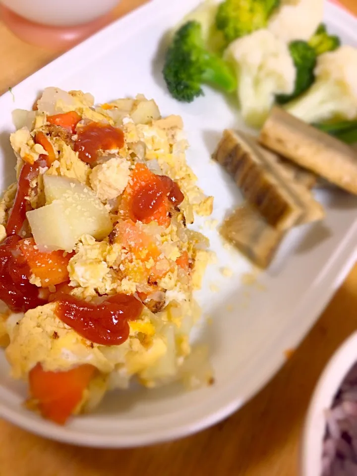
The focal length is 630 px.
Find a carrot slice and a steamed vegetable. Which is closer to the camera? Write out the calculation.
Carrot slice: pixel (59, 390), depth ≈ 21.5 cm
Steamed vegetable: pixel (261, 73), depth ≈ 29.3 cm
Compare the depths: 21.5 < 29.3
Answer: carrot slice
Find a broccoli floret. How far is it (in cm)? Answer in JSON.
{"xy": [194, 66], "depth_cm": 28.4}
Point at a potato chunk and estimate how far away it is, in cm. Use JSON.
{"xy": [68, 215], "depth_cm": 23.4}
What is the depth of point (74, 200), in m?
0.237
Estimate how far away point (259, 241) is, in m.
0.268
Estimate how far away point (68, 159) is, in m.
0.246
